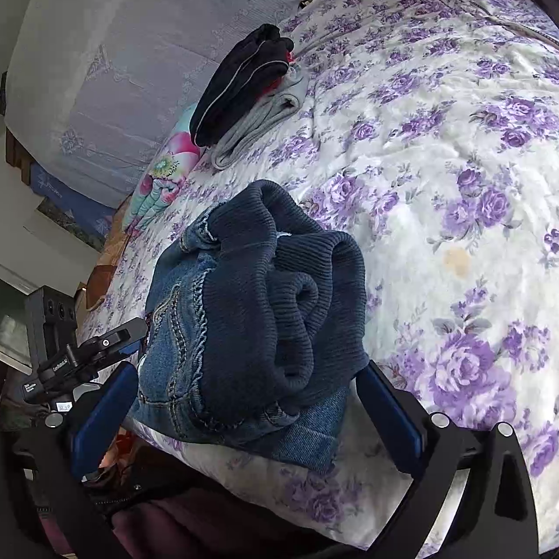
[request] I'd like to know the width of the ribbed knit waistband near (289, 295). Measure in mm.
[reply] I'd say 72 mm.
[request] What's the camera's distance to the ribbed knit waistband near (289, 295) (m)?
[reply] 0.099 m, roughly.
